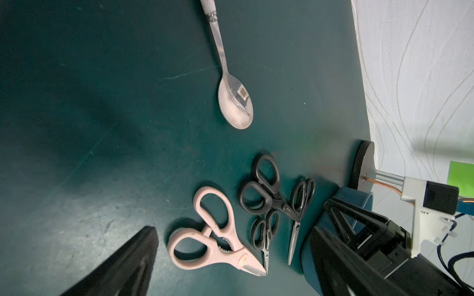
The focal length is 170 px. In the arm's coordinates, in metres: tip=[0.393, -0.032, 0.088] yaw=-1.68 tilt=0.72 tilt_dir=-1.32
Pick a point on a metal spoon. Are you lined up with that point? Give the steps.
Metal spoon: pixel (236, 106)
Going straight down, the gripper lands at: (181, 186)
Offset right in the picture ≈ 0.051 m
Offset up in the picture ≈ 0.067 m
Picture right, in the arm's axes = (cos(yaw), sin(yaw)) = (cos(-1.68), sin(-1.68)) = (-0.109, -0.994)
Picture up, in the arm's axes = (-sin(yaw), cos(yaw)) = (0.994, -0.109)
Move = offset right · picture right + offset up · picture up = 0.051 · (-0.109, -0.994) + 0.067 · (0.994, -0.109) = (0.061, -0.058) m
New position = tip + move = (0.393, -0.032) + (0.061, -0.058) = (0.454, -0.090) m
Length of the move = √(0.061² + (-0.058)²) = 0.084 m
Lined up (within 0.02 m)? 0.084 ≥ 0.02, so no
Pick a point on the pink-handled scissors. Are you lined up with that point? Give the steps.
Pink-handled scissors: pixel (241, 258)
Going straight down, the gripper lands at: (181, 186)
Offset right in the picture ≈ 0.068 m
Offset up in the picture ≈ -0.114 m
Picture right, in the arm's axes = (cos(yaw), sin(yaw)) = (cos(-1.68), sin(-1.68)) = (-0.109, -0.994)
Picture up, in the arm's axes = (-sin(yaw), cos(yaw)) = (0.994, -0.109)
Move = offset right · picture right + offset up · picture up = 0.068 · (-0.109, -0.994) + (-0.114) · (0.994, -0.109) = (-0.121, -0.055) m
New position = tip + move = (0.393, -0.032) + (-0.121, -0.055) = (0.272, -0.087) m
Length of the move = √((-0.121)² + (-0.055)²) = 0.133 m
Lined up (within 0.02 m)? 0.133 ≥ 0.02, so no
